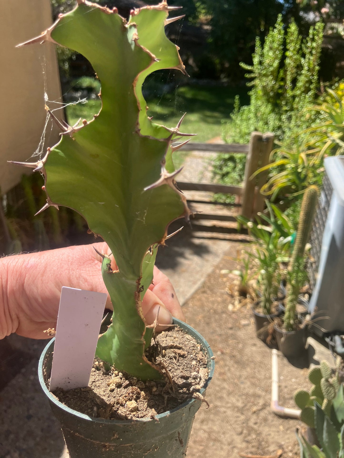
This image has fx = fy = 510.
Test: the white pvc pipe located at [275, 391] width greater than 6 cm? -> no
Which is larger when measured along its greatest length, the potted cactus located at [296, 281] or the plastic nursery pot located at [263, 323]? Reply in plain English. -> The potted cactus is bigger in reality.
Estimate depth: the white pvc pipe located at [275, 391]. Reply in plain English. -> Depth: 204 cm.
